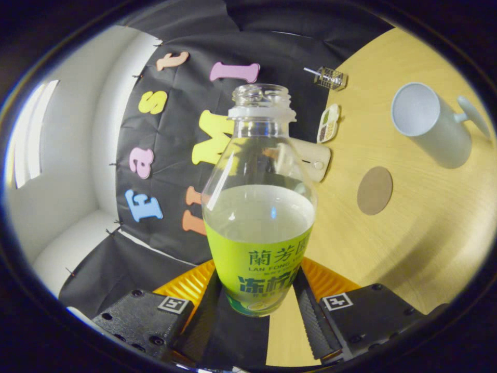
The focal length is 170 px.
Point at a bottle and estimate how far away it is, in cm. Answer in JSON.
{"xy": [258, 194], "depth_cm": 7.2}
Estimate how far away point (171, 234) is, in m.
1.001
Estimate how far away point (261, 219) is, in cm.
7.1
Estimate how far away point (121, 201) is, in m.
0.981
